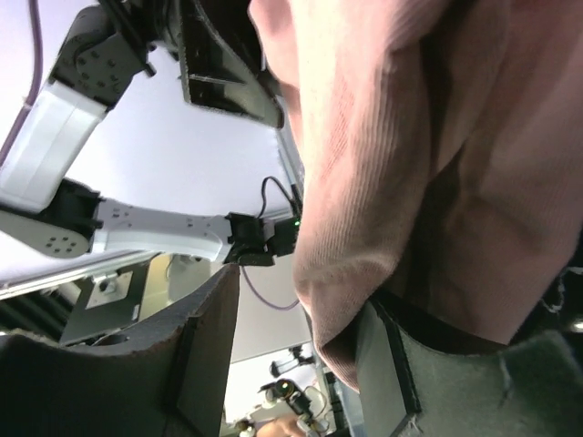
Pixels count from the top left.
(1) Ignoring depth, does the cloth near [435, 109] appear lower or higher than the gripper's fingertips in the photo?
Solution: Higher
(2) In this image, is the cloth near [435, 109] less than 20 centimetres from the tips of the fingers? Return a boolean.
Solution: True
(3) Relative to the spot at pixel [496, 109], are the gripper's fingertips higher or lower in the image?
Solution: Lower
